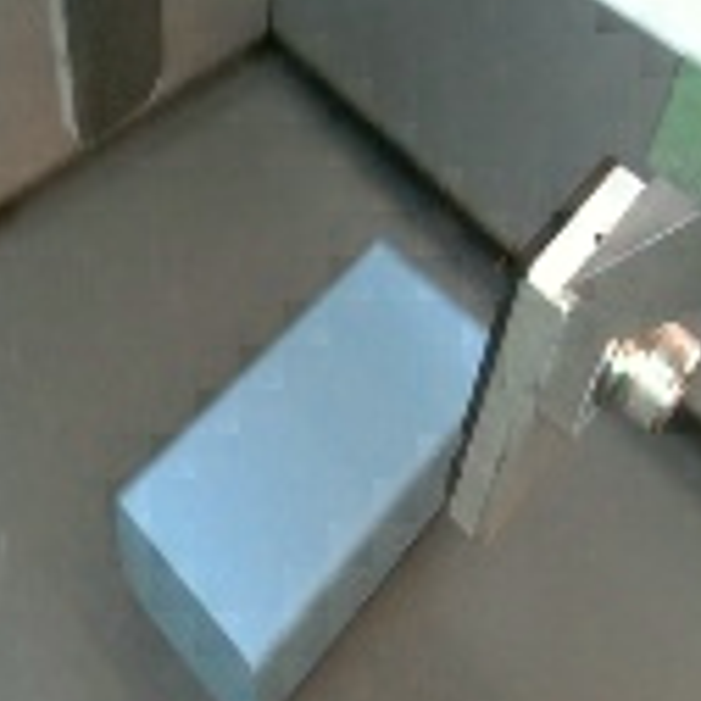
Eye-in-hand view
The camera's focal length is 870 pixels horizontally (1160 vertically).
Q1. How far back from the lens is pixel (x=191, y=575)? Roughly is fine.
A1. 20 cm

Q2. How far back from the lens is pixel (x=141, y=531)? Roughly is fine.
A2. 20 cm

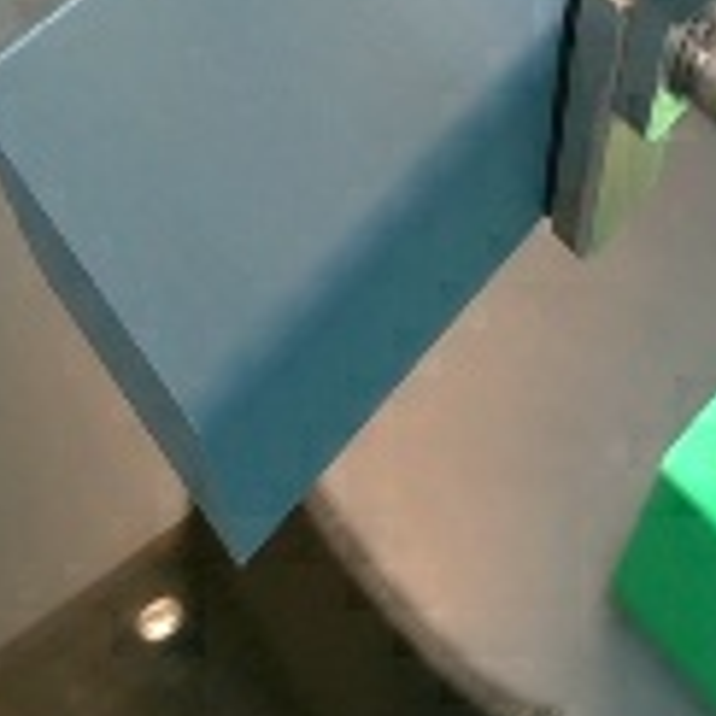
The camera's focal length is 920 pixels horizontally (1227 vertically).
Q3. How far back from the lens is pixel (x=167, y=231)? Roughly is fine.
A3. 11 cm

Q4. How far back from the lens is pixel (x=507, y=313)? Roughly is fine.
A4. 39 cm

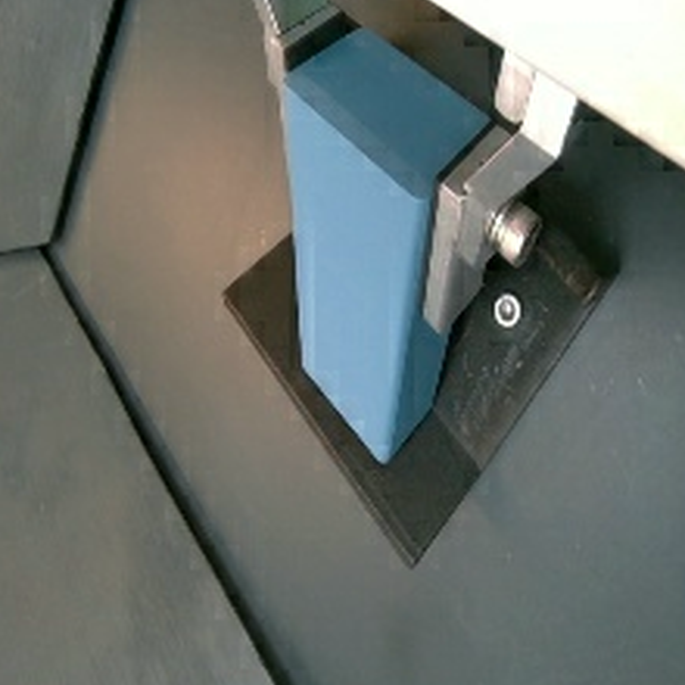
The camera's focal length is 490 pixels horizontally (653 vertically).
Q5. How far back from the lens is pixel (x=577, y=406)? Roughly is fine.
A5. 18 cm

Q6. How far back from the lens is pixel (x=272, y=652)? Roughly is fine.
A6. 28 cm

